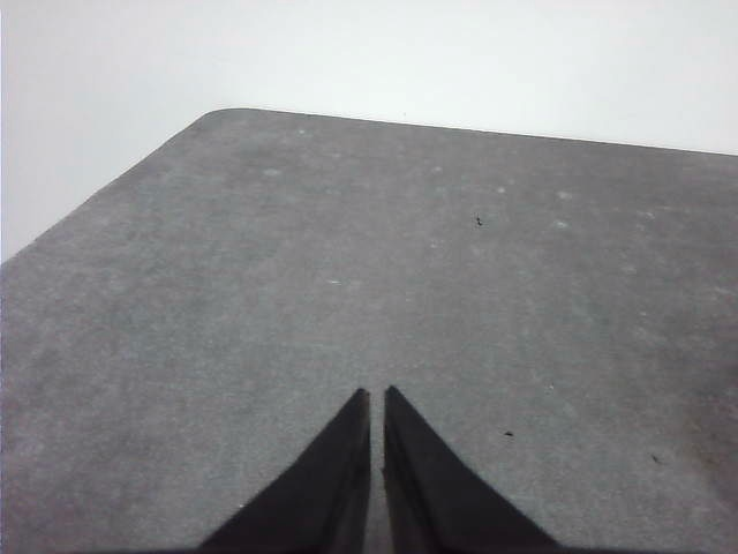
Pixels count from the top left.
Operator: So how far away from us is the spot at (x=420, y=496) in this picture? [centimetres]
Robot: 7.8 centimetres
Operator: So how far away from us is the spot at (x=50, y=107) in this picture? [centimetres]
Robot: 71.7 centimetres
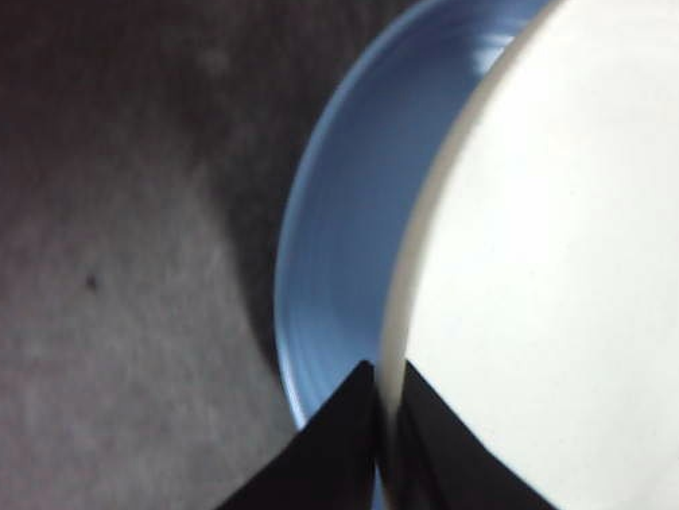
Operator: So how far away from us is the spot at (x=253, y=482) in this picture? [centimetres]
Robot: 8.2 centimetres
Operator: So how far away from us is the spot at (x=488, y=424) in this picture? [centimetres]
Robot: 15.0 centimetres
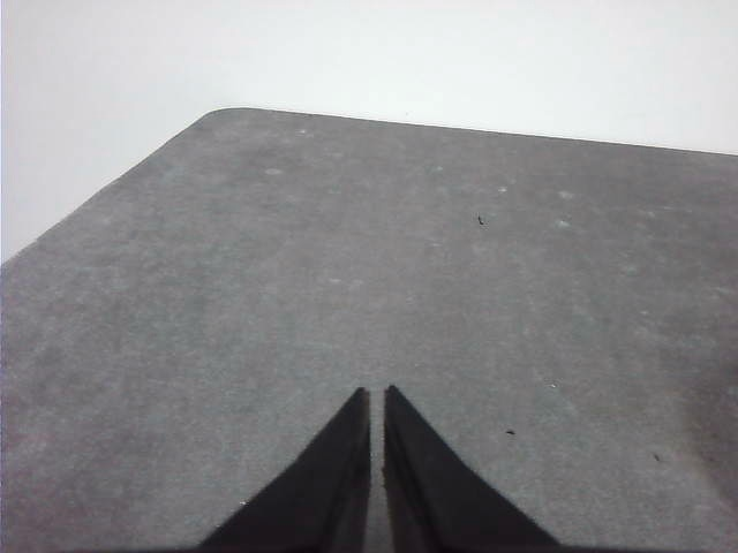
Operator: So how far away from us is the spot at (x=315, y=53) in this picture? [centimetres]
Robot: 67.5 centimetres
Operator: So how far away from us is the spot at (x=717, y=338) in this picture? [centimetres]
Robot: 35.4 centimetres
